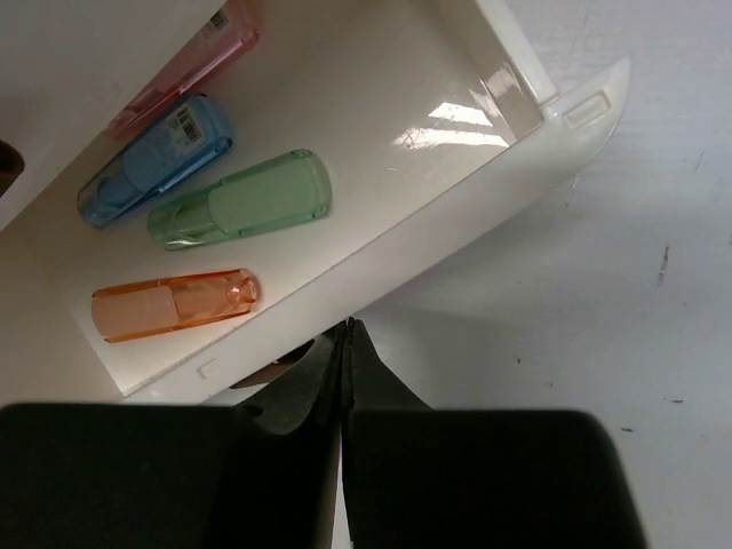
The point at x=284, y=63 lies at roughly 0.18 meters from the camera.
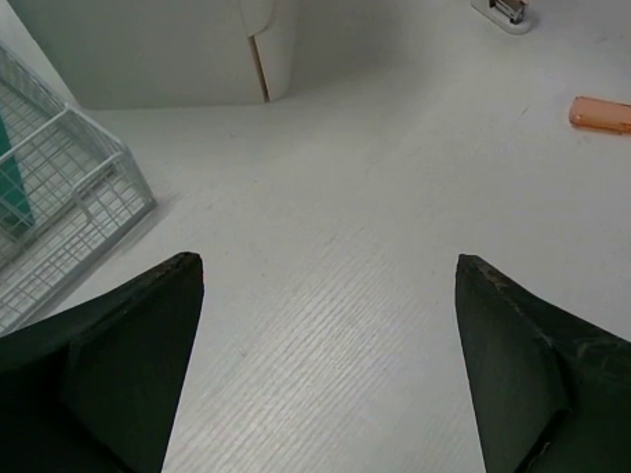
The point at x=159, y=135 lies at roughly 0.47 meters from the camera.
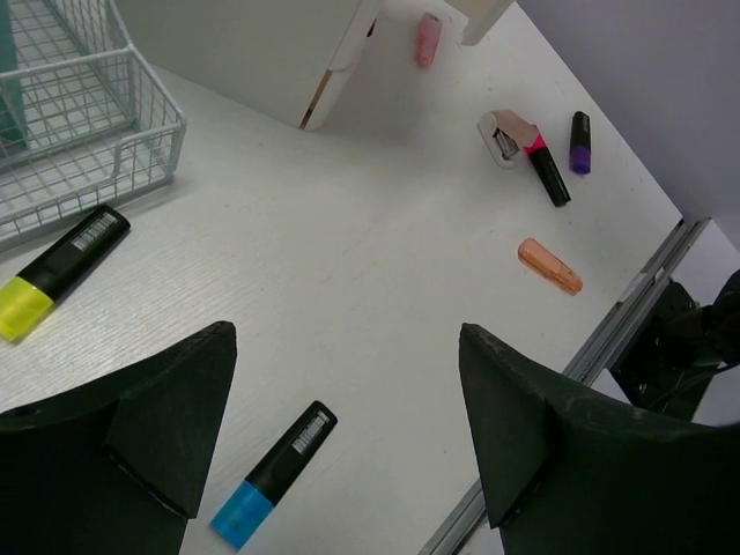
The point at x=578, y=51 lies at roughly 0.69 meters from the camera.
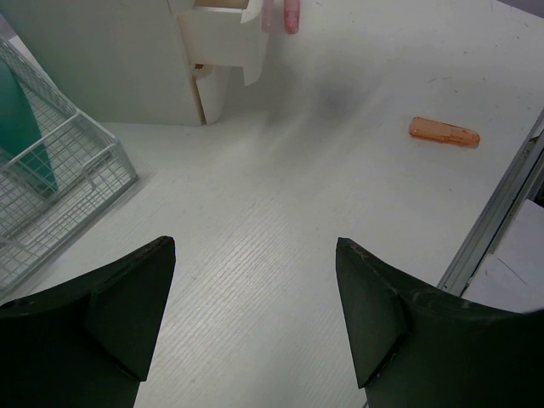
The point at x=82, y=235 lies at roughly 0.38 meters from the camera.
